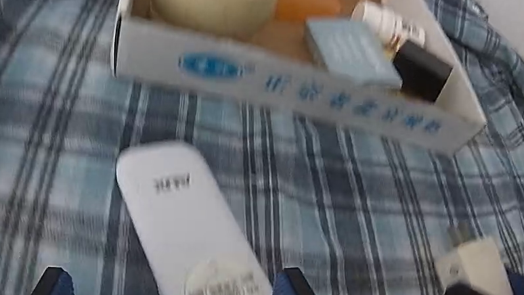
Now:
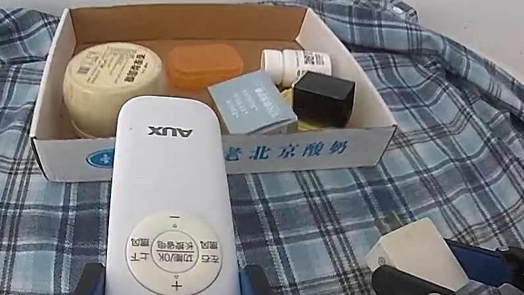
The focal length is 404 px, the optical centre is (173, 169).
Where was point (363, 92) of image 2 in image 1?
[456, 79]
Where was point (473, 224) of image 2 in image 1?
[519, 243]
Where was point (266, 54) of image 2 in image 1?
[365, 6]
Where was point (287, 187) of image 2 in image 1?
[376, 153]
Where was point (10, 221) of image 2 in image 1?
[57, 115]
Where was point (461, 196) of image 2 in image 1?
[513, 212]
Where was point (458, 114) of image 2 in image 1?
[515, 130]
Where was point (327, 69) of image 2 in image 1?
[421, 43]
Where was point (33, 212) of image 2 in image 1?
[88, 109]
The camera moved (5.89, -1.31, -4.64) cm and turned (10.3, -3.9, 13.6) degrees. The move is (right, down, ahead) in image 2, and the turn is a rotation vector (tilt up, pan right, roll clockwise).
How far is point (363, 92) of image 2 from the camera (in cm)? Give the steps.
Match in image 1: (456, 79)
Lens distortion: too large to triangulate
Depth by eye ≈ 28.5 cm
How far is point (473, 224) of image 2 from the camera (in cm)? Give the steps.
Match in image 1: (519, 243)
Lens distortion: too large to triangulate
Depth by eye ≈ 22.8 cm
